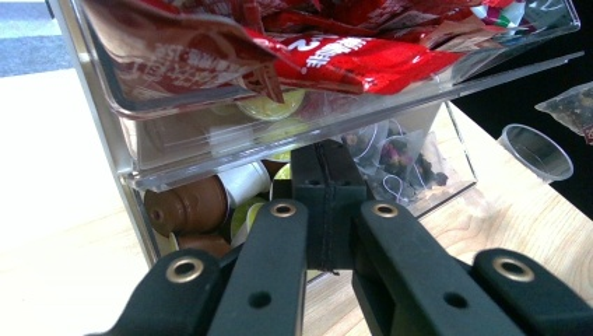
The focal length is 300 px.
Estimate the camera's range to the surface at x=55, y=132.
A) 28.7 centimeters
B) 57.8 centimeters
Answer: A
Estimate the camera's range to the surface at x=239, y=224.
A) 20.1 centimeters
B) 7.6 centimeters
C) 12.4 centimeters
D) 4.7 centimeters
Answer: A
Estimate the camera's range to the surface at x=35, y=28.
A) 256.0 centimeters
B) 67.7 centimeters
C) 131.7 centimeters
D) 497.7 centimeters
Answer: C
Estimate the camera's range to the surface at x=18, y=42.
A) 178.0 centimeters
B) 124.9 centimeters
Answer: B
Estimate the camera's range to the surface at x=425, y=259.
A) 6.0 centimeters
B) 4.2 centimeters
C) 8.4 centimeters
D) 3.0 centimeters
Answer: A
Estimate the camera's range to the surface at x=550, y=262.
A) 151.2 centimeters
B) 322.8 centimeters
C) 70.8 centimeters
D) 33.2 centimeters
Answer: D
